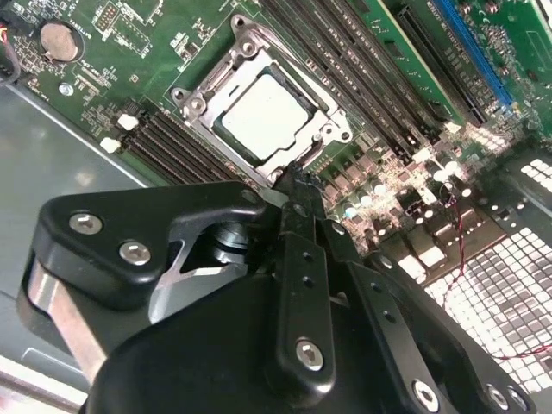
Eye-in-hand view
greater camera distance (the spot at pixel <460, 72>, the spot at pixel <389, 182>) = The spot at pixel <389, 182>
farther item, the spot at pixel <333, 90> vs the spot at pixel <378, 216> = The spot at pixel <378, 216>
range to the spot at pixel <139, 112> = 20.4 cm
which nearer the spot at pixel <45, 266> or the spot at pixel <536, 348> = The spot at pixel <45, 266>
